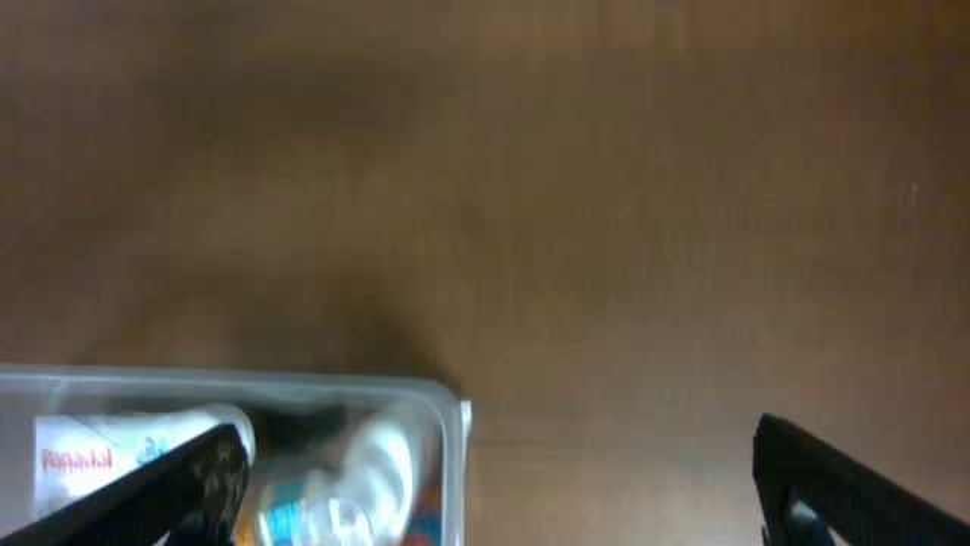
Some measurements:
- left or right from the jaws to the white squeeze tube @ 93,448: left
- jaw tip to the container @ 41,389 distance: 40 cm
- the white squeeze tube @ 93,448 forward offset from fingertips along the approach axis: 15 cm
